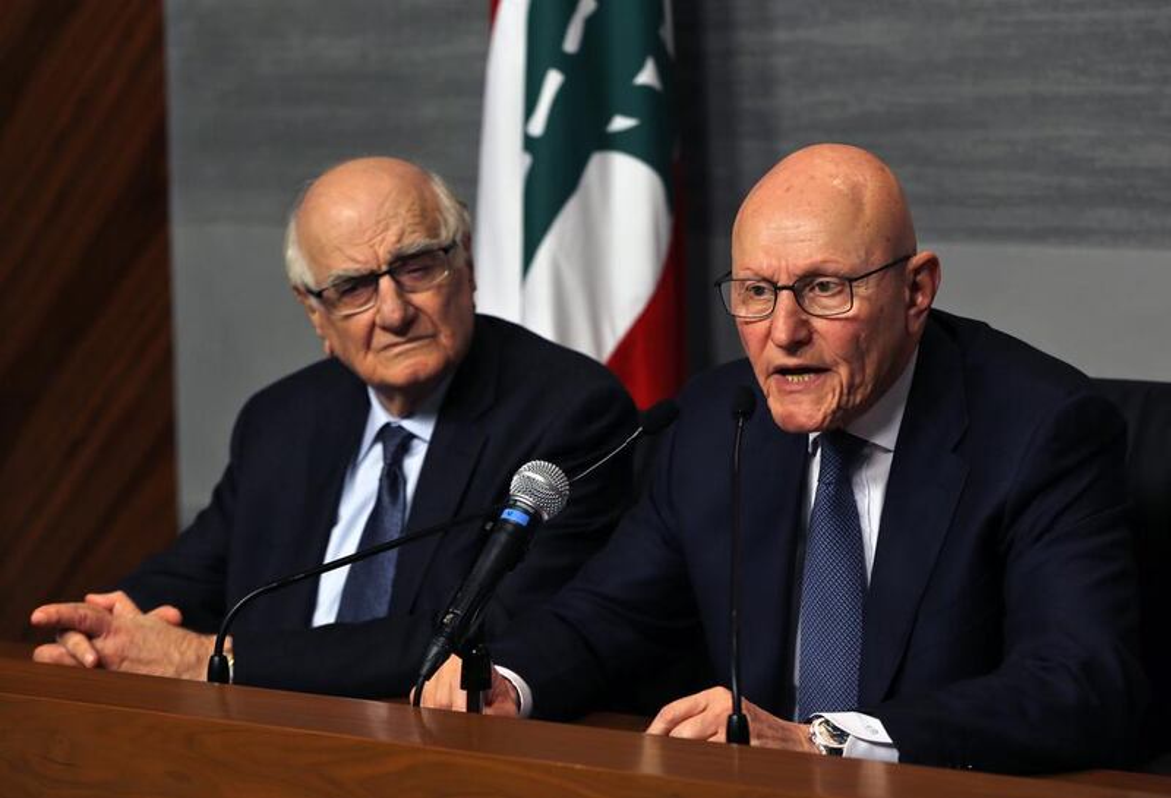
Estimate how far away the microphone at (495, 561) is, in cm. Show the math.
Edges: (566, 475), (411, 699)
Actual span across the view ≈ 32.7 cm
Apparent span = √((566 - 411)² + (699 - 475)²) = 272 px
Focal length ≈ 3650 px
Distance from the camera = focal length · actual span / apparent span = 3650 · 32.7 / 272 = 438.8 cm
